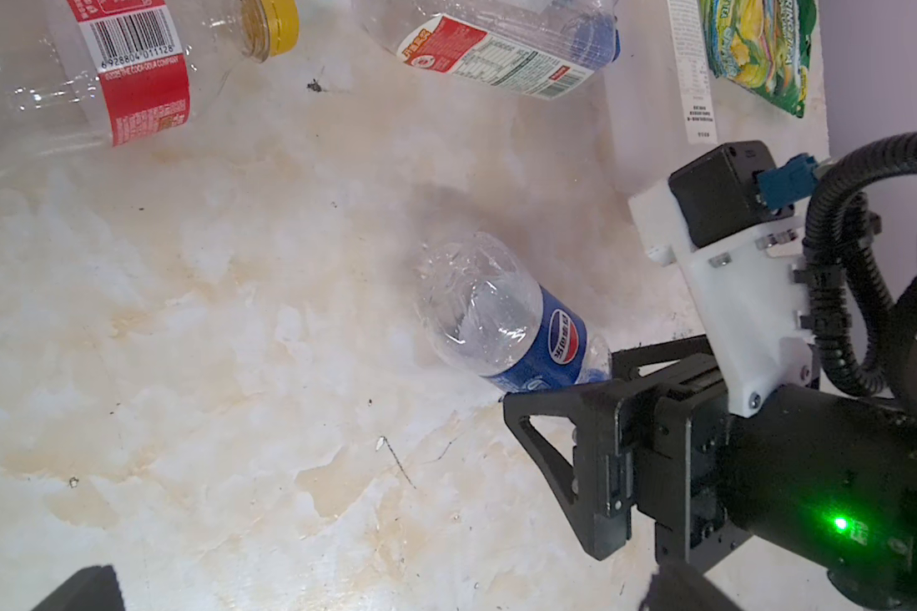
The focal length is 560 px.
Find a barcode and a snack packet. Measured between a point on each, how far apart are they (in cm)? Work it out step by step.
Barcode: pixel (133, 36), depth ≈ 19.8 cm
Snack packet: pixel (757, 4), depth ≈ 48.4 cm
Offset across the image ≈ 43.8 cm
Depth offset = 48.4 − 19.8 = 28.6 cm
Straight-line distance = √(offset across the image² + depth offset²) = √(43.8² + 28.6²) = 52.3 cm
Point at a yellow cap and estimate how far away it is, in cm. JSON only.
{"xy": [279, 4], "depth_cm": 24.4}
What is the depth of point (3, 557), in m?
0.216
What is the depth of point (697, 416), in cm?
19.7
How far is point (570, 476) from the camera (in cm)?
25.2
